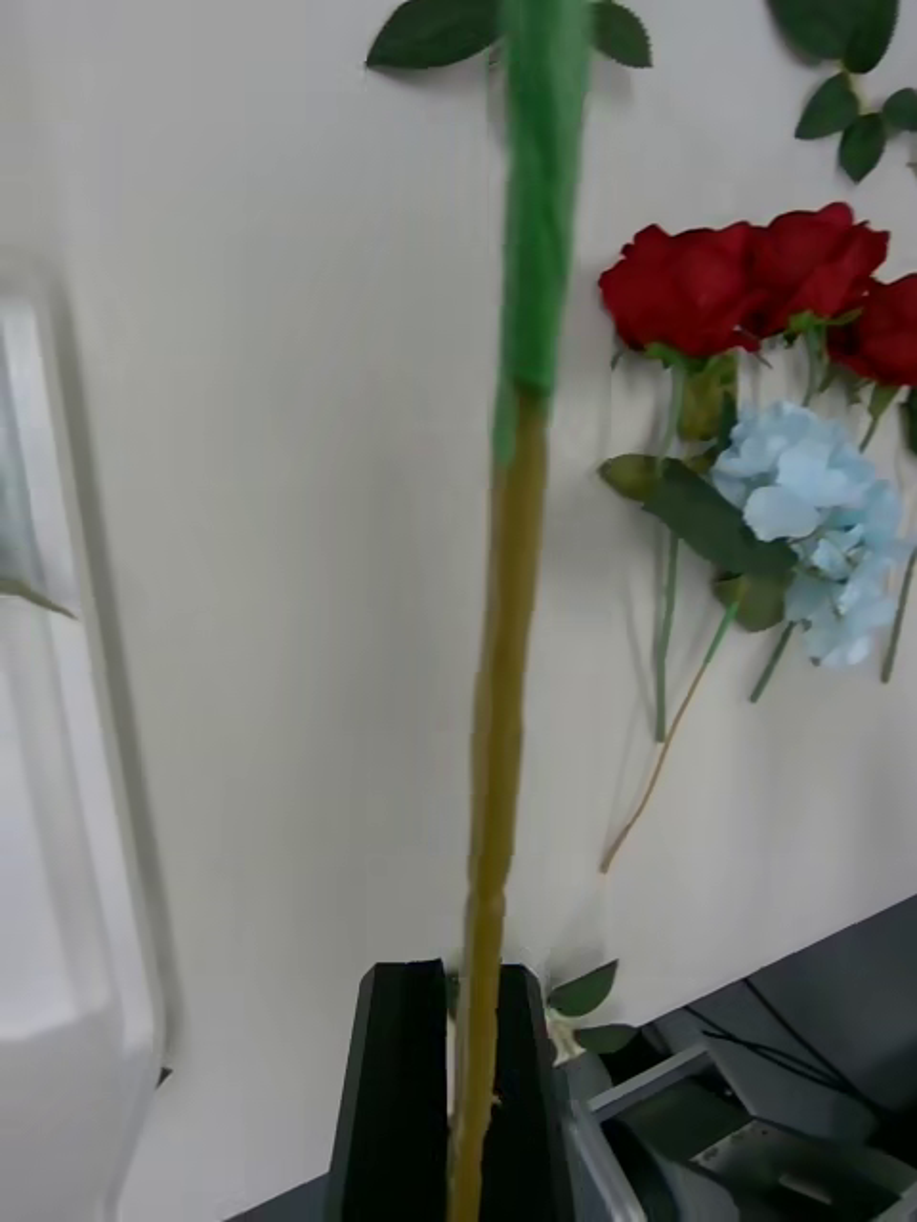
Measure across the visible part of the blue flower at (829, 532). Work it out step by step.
Actual size ≈ 14.8 cm
Endpoints: (763, 411), (881, 627)
Size in pixels = √((881 - 763)² + (627 - 411)²) = 246 px
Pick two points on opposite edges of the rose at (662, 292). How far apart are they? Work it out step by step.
Actual size ≈ 7.7 cm
Endpoints: (602, 295), (751, 288)
Size in pixels = √((751 - 602)² + (295 - 288)²) = 149 px
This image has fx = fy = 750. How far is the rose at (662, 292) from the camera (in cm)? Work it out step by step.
Depth = focal length × actual size / size in pixels = 750 × 7.7 / 149 = 38.8 cm
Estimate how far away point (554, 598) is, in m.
0.453
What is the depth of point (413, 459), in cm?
39.9
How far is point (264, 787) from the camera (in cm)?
39.1
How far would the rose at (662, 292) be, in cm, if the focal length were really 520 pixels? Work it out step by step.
Depth = focal length × actual size / size in pixels = 520 × 7.7 / 149 = 26.9 cm
